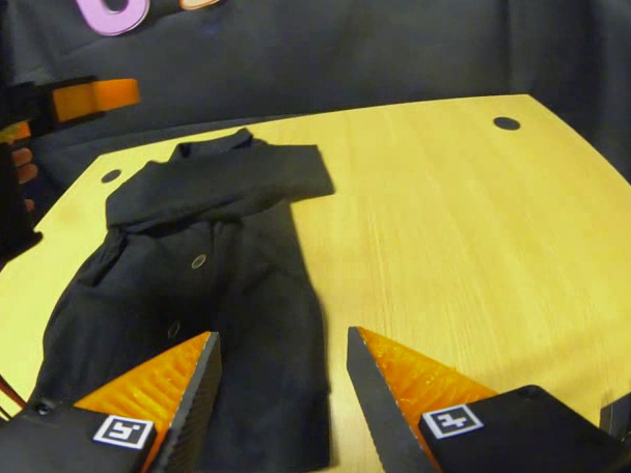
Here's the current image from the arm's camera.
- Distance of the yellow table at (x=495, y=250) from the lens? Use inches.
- About 14 in
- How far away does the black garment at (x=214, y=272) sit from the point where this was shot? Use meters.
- About 0.36 m
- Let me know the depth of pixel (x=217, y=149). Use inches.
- About 24 in
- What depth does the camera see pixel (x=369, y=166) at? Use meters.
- About 0.50 m
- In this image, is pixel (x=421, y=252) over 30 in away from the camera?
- Nope
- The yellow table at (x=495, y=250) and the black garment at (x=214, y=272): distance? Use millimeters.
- About 314 mm
